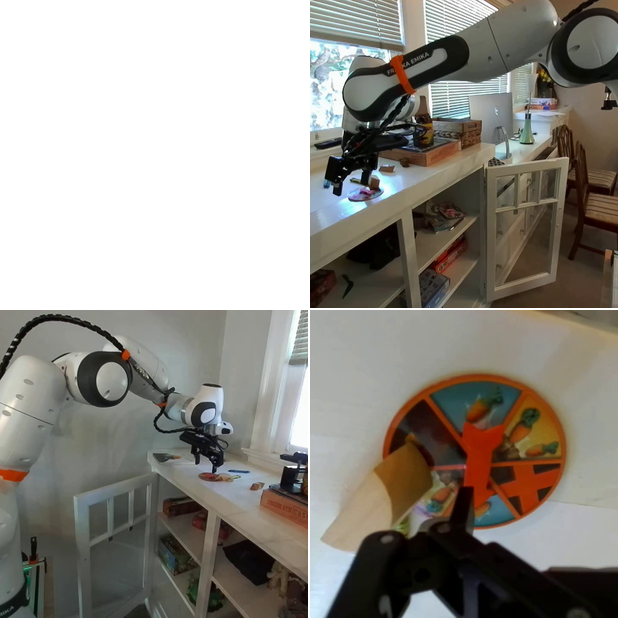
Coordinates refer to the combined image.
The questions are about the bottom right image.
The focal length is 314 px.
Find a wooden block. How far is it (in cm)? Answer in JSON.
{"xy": [405, 481], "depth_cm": 15.1}
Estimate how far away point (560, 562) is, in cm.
23.2
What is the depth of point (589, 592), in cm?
8.6
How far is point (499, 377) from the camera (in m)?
0.147
